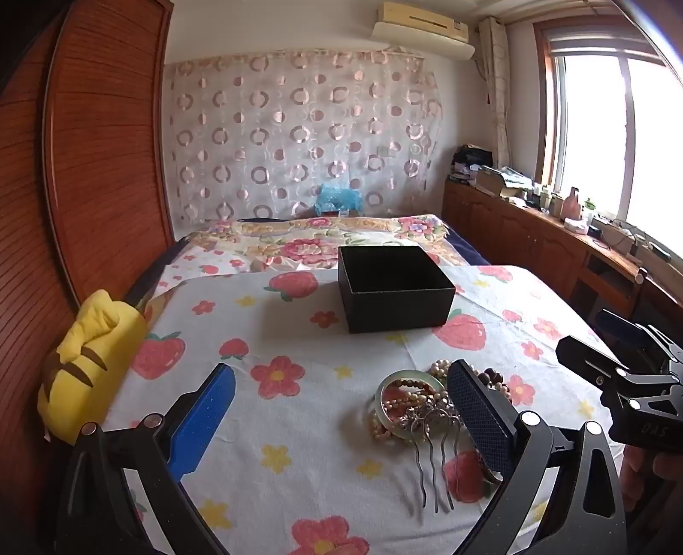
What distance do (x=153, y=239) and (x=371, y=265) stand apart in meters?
1.083

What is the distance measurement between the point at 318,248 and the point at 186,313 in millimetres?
911

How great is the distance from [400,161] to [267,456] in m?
2.230

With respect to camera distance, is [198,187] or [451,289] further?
[198,187]

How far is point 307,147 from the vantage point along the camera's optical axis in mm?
1893

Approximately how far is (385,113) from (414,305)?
2.063 m

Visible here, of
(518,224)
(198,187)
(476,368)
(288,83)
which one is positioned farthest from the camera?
(198,187)

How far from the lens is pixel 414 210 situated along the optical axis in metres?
2.235

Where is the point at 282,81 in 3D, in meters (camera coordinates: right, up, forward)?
(-0.449, 1.516, 1.581)

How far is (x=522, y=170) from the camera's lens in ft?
5.368

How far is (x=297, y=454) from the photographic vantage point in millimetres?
172

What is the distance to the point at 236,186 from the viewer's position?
1930mm

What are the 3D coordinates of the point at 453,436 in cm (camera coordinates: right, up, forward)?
(9.7, -13.6, 18.3)

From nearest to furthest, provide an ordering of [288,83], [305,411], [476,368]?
[305,411], [476,368], [288,83]

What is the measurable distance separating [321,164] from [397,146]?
642mm

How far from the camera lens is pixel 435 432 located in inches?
7.42

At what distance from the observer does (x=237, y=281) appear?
402 mm

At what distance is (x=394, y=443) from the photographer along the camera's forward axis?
0.182 metres

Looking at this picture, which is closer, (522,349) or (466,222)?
(522,349)

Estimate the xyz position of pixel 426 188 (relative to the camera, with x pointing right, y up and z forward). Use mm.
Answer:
(745, 791, 2158)

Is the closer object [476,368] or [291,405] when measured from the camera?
[291,405]

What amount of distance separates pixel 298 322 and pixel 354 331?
0.231 feet

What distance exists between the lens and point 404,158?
200.8 centimetres
